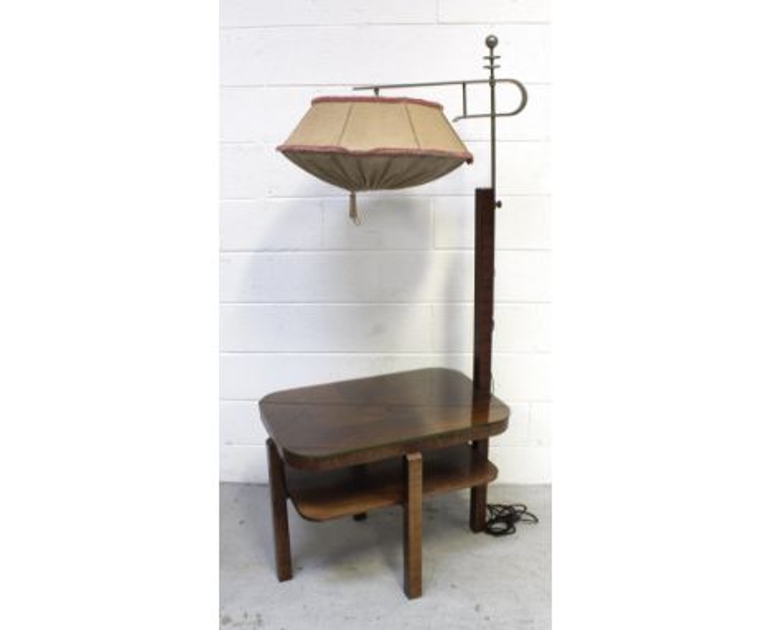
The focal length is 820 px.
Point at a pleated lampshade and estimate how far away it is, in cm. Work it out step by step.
Location: (374, 142)
Edge pixels: (277, 147), (467, 149)
Span in pixels = √((467 - 277)² + (149 - 147)²) = 190 px
True span ≈ 43.0 cm
Distance = focal length · true span / span in pixels = 820 · 43.0 / 190 = 185.6 cm
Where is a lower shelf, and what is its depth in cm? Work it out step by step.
Location: (383, 482)
Edge pixels: (290, 497), (493, 465)
Span in pixels = √((493 - 290)² + (497 - 465)²) = 206 px
True span ≈ 53.9 cm
Distance = focal length · true span / span in pixels = 820 · 53.9 / 206 = 214.6 cm
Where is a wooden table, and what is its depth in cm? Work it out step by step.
Location: (379, 451)
Edge pixels: (271, 474), (504, 427)
Span in pixels = √((504 - 271)² + (474 - 427)²) = 238 px
True span ≈ 62.3 cm
Distance = focal length · true span / span in pixels = 820 · 62.3 / 238 = 214.6 cm
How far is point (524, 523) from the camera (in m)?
2.365
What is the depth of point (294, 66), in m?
2.121
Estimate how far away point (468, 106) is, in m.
2.290
